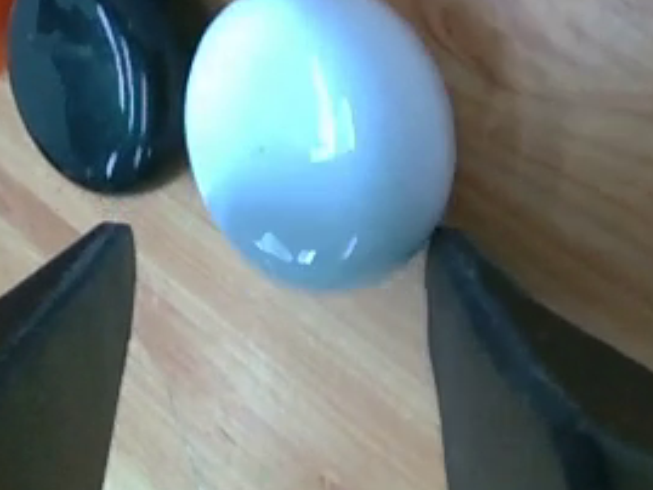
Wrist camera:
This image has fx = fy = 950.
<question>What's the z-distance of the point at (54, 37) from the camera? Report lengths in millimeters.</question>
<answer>Close to 169 millimetres.</answer>
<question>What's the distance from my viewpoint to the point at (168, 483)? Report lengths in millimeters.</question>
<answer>Its depth is about 226 millimetres.</answer>
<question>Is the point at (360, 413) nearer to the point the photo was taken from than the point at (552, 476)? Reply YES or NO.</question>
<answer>NO</answer>
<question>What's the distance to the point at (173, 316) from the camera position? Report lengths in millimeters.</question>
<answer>The point at (173, 316) sits about 205 millimetres away.</answer>
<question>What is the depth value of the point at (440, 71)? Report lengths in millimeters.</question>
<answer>The point at (440, 71) sits about 143 millimetres away.</answer>
